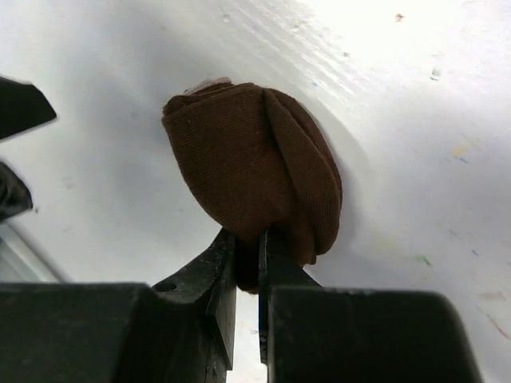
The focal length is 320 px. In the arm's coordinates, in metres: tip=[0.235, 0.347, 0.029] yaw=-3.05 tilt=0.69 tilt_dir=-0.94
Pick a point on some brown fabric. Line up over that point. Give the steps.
Brown fabric: at (258, 167)
Spot straight below the gripper: (266, 214)
Error right in the picture: about 0.011 m, ignoring height (the point only appears left of the landing spot because of the viewpoint)
Error up in the picture: about 0.034 m
Picture right, in the arm's axes = (cos(yaw), sin(yaw)) = (cos(-3.05), sin(-3.05)) = (-0.996, -0.091)
Picture up, in the arm's axes = (-sin(yaw), cos(yaw)) = (0.091, -0.996)
Move = error right * picture right + error up * picture up = 0.011 * (-0.996, -0.091) + 0.034 * (0.091, -0.996) = (-0.008, -0.035) m
New position = tip + move = (0.235, 0.347) + (-0.008, -0.035) = (0.227, 0.312) m
Distance to move = sqrt((-0.008)^2 + (-0.035)^2) = 0.036 m
Already lined up (within 0.02 m)? 0.036 >= 0.02, so no
